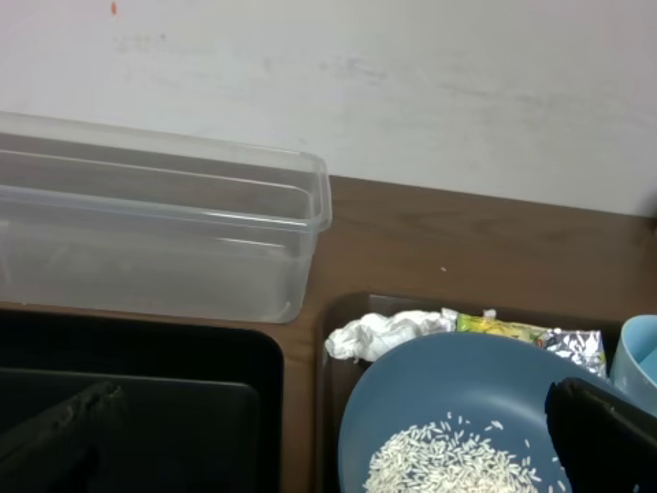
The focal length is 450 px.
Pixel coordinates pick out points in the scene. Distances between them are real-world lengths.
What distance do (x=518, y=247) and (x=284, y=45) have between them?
0.37 metres

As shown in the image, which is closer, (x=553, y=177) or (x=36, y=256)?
(x=36, y=256)

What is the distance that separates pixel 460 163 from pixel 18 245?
525mm

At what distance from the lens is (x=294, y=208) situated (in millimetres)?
415

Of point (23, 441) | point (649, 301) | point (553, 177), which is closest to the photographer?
point (23, 441)

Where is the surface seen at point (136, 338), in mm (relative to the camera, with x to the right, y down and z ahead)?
(-119, 57, 277)

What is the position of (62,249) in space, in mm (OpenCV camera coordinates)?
(-183, 2, 306)

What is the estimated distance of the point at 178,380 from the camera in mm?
292

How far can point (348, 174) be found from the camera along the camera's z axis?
2.061ft

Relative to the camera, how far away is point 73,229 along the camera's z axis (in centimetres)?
29.8

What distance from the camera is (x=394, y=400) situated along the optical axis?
0.28 metres

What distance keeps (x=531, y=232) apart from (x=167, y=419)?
1.598ft

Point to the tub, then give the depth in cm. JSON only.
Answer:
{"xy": [100, 218], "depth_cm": 29.3}

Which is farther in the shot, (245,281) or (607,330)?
(607,330)

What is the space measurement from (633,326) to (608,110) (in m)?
0.39

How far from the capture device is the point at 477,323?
1.092 ft

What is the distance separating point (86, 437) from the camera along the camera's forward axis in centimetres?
8.6

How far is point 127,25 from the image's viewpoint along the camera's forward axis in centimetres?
52.1
